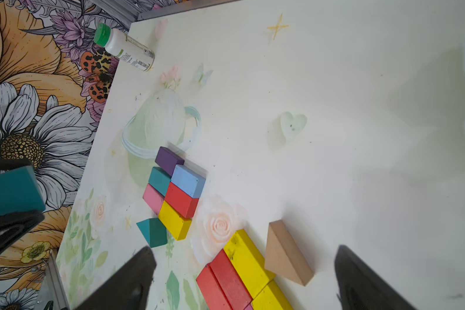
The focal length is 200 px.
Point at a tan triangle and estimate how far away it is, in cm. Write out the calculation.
Position in the image: (284, 260)
Endpoints: (264, 267), (298, 247)
Span in the image = √((298 - 264)² + (267 - 247)²) = 39 px
True span ≈ 3.8 cm
Distance from the camera = focal length × true span / span in the image = 200 × 3.8 / 39 = 19.5 cm
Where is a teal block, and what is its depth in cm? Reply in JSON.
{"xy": [152, 227], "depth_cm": 31.5}
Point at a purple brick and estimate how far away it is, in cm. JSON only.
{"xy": [167, 159], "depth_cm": 33.8}
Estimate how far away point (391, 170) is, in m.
0.173
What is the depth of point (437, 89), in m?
0.164
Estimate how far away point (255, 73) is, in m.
0.281
